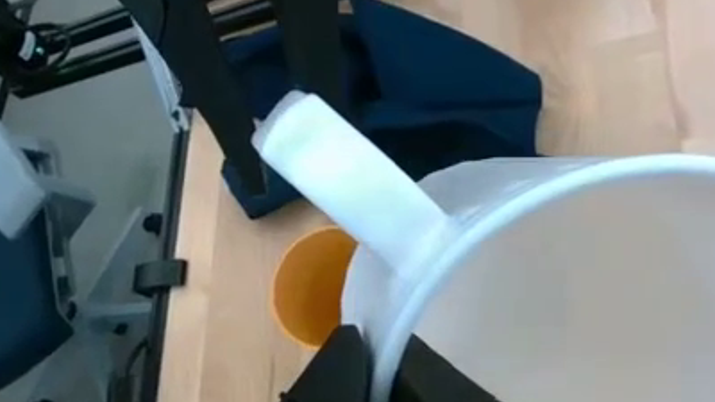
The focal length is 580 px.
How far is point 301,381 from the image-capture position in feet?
0.26

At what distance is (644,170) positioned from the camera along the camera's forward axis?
0.09 metres

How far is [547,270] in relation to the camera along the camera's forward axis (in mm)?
133

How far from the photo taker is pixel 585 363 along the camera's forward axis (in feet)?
0.45

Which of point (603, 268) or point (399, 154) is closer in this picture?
point (603, 268)

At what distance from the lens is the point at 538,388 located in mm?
137

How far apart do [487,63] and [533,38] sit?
0.08 meters

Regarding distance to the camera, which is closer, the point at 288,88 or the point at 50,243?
the point at 288,88

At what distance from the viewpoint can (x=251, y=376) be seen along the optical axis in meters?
0.46

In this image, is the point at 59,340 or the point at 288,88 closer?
the point at 288,88

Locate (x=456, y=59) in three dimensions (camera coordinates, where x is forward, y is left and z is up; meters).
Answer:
(0.445, -0.072, 0.103)

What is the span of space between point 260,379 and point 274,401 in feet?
0.07

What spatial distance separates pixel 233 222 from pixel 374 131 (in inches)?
6.39

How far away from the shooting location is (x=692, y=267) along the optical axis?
0.12 meters

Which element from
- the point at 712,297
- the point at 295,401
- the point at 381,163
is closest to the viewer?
the point at 295,401

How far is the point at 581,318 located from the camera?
0.14 metres

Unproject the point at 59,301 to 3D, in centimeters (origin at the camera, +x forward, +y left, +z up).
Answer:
(100.1, 54.2, -18.1)

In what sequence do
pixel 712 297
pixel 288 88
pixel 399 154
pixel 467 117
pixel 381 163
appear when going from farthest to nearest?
1. pixel 288 88
2. pixel 399 154
3. pixel 467 117
4. pixel 712 297
5. pixel 381 163

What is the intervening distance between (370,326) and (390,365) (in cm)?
1.3

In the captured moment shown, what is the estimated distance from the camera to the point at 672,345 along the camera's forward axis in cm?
12.9

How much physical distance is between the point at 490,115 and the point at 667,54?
15.1 cm

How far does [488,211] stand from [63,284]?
1101mm

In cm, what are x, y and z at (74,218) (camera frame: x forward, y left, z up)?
(111.9, 56.8, -3.5)
